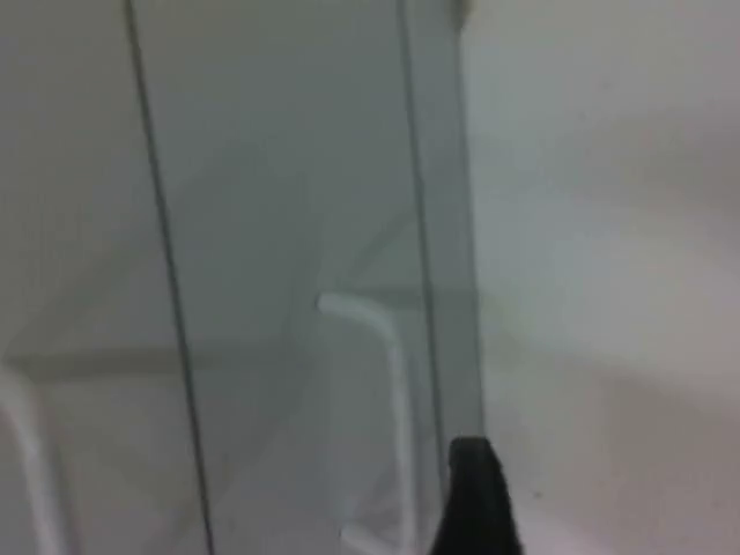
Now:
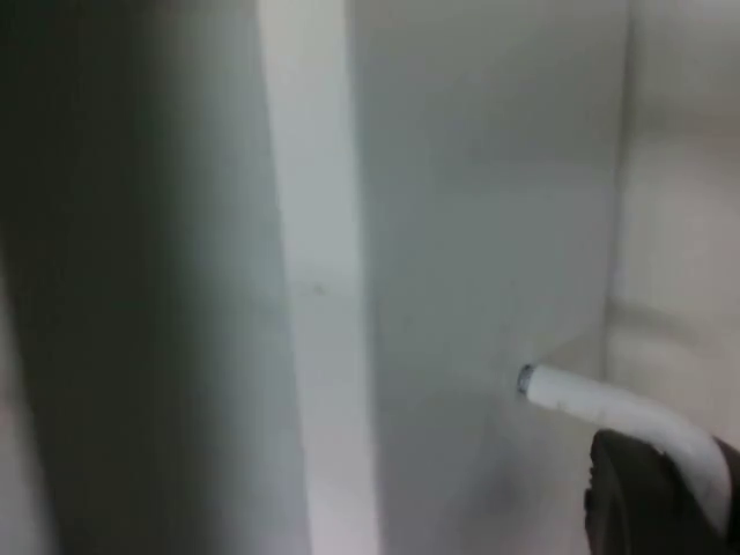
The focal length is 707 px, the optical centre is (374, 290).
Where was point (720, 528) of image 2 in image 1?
on the gripper
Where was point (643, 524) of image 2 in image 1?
on the gripper
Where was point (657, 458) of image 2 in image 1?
on the gripper
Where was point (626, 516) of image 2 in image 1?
on the gripper
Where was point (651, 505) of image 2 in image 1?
on the gripper
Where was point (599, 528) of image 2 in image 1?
on the gripper
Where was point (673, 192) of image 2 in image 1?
out of view
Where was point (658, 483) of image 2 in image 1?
on the gripper
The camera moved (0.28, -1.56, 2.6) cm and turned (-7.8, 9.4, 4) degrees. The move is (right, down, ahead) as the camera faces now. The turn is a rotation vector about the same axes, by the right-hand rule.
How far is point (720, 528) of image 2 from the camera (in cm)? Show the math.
Match in image 1: it moves with the camera, so can't triangulate
Depth ≈ 9.8 cm
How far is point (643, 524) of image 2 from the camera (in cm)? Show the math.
Match in image 1: it moves with the camera, so can't triangulate
Depth ≈ 8.8 cm
